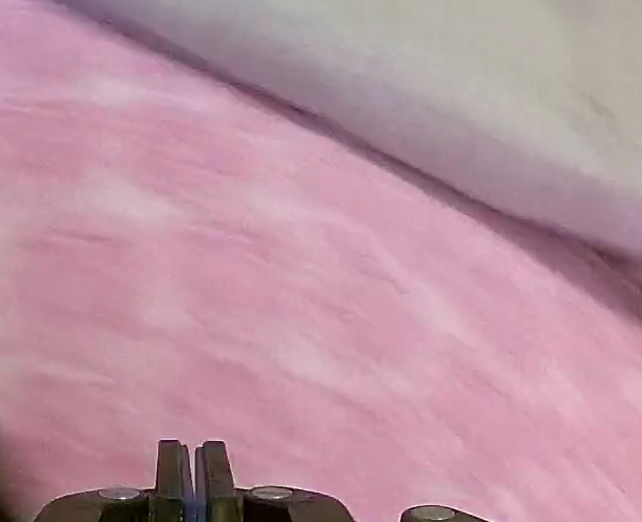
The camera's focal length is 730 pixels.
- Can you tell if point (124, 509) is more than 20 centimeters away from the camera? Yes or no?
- no
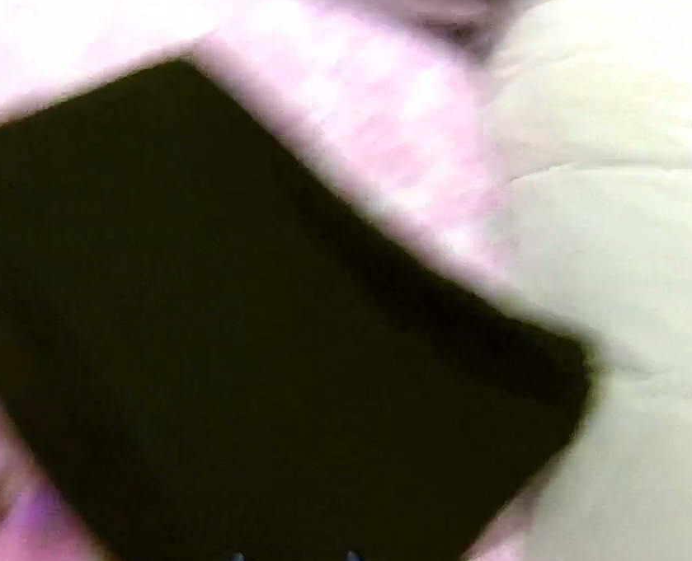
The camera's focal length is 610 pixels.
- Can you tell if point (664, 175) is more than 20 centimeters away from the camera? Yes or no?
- yes
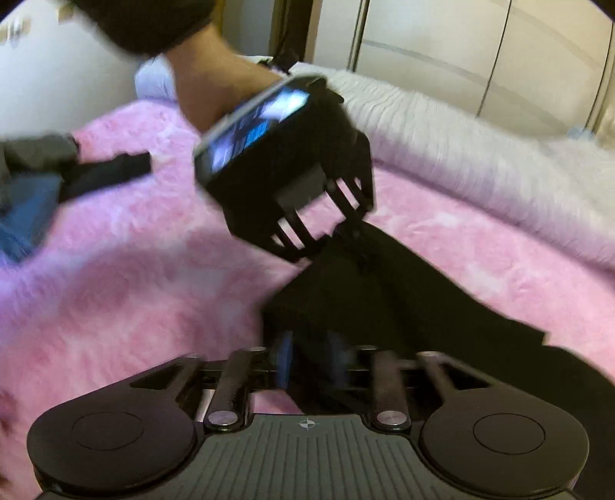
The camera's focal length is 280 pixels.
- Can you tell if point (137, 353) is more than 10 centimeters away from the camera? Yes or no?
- yes
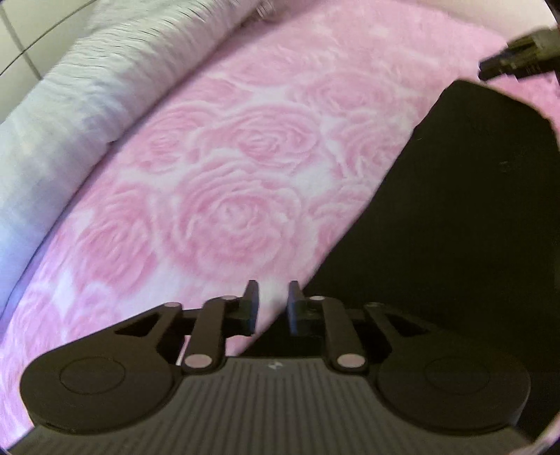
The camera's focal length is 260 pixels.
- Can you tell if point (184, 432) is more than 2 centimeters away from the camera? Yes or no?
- yes
